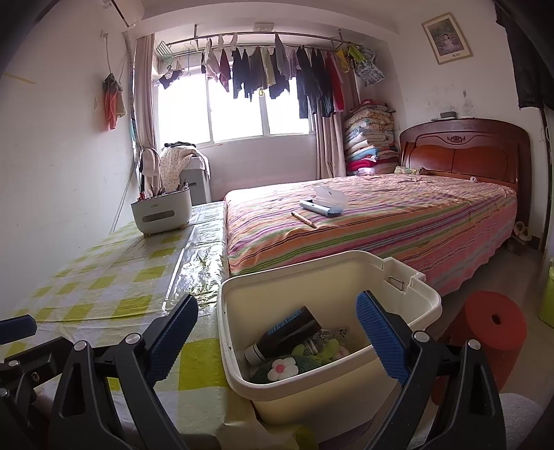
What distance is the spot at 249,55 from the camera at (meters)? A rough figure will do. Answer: 1.89 m
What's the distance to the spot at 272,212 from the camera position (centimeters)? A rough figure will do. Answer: 64 cm
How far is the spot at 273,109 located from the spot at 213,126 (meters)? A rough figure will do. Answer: 0.90 m
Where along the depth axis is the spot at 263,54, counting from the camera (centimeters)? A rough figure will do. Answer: 183 cm
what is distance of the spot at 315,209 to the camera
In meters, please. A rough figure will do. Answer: 0.56 m
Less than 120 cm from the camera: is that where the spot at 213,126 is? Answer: nope
